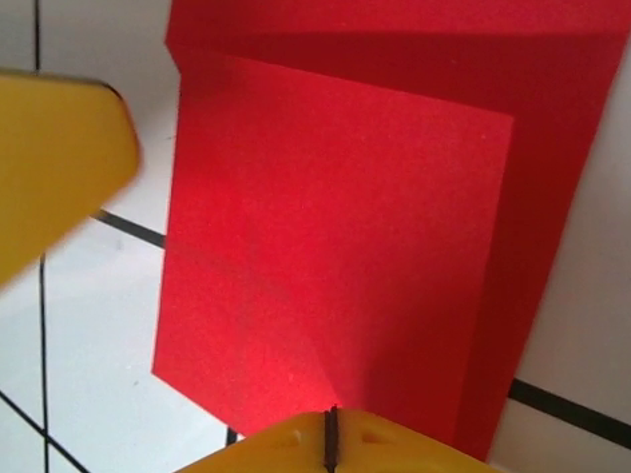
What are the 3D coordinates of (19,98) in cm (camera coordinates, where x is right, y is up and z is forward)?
(-4.0, 1.9, 7.1)

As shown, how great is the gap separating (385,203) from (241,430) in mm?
74

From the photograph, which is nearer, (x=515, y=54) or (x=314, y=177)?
(x=515, y=54)

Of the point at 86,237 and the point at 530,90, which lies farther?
the point at 86,237

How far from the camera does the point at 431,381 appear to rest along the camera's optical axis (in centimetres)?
10.0

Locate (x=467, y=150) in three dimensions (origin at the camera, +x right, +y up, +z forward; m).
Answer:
(0.026, 0.015, 0.090)

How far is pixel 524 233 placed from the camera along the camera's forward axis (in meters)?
0.086

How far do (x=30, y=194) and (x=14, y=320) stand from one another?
0.167 m

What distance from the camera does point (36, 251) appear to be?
7.3 cm

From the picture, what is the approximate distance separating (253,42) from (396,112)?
39 mm

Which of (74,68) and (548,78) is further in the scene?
(74,68)

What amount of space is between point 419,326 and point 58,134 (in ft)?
0.227

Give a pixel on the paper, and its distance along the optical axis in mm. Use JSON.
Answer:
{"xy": [360, 227], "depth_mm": 105}

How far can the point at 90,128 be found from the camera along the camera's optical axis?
7.9 centimetres

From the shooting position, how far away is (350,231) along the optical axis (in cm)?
10.7

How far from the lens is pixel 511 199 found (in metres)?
0.086

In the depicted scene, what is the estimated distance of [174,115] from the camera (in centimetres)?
13.4

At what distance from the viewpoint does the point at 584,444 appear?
0.085 m
